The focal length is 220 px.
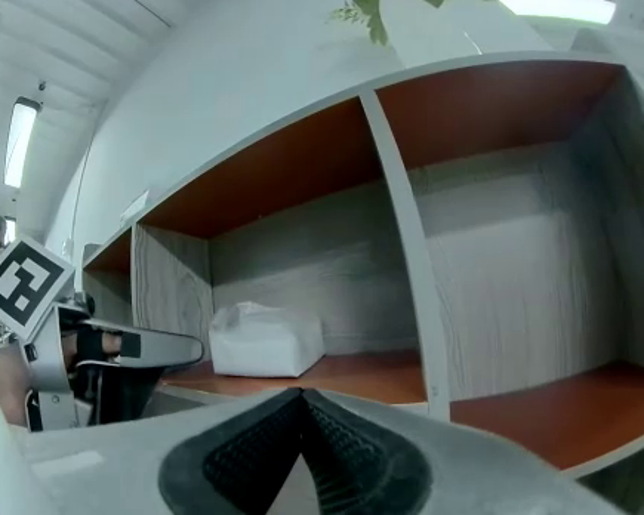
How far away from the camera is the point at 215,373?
0.223 metres

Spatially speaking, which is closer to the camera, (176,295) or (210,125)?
(176,295)

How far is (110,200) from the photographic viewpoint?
0.623 meters

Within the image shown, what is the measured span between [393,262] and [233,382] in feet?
0.689

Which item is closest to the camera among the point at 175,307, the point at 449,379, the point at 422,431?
the point at 422,431

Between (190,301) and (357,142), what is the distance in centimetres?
30.4

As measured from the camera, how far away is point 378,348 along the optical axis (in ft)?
0.784

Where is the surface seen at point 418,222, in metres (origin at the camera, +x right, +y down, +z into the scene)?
(0.053, -0.020, 0.120)

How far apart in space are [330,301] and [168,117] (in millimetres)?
697

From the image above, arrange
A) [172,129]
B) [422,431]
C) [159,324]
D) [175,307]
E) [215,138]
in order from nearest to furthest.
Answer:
[422,431], [159,324], [175,307], [215,138], [172,129]

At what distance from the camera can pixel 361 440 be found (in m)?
0.056

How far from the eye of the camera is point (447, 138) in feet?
0.655

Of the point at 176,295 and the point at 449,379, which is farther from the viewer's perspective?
the point at 176,295

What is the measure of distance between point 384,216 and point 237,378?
24.0cm

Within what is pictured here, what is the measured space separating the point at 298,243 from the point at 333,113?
170 mm

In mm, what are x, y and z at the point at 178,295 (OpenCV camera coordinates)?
(-206, 51, 282)

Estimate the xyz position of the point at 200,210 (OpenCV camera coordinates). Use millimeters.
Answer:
(-154, -62, 264)

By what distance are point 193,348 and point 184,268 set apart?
0.171m

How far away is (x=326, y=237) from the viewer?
0.284 meters

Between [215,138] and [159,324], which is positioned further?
[215,138]

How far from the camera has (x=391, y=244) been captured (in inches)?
9.96

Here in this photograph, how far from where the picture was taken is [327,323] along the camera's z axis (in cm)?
26.5

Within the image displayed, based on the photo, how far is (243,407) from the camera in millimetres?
77
